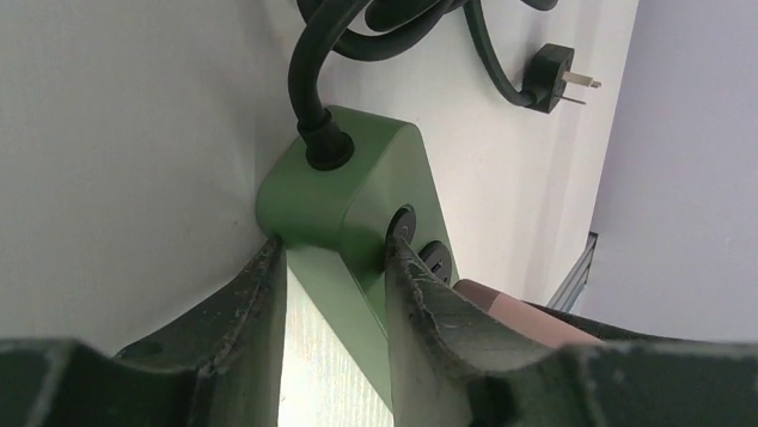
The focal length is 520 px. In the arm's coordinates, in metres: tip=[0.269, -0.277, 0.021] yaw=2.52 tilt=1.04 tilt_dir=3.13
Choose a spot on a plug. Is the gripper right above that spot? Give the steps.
Plug: at (548, 75)
Where the gripper would land: (291, 231)
Error right in the picture ≈ 0.205 m
Error up in the picture ≈ 0.023 m
Picture right, in the arm's axes = (cos(yaw), sin(yaw)) = (cos(2.52), sin(2.52)) = (-0.813, 0.582)
Picture up, in the arm's axes = (-sin(yaw), cos(yaw)) = (-0.582, -0.813)
Move = error right × picture right + error up × picture up = 0.205 × (-0.813, 0.582) + 0.023 × (-0.582, -0.813) = (-0.180, 0.101) m
Goal = tip + move = (0.269, -0.277) + (-0.180, 0.101) = (0.089, -0.176) m
Length of the move = √((-0.180)² + 0.101²) = 0.206 m
Lined up (within 0.02 m)? 0.206 ≥ 0.02, so no
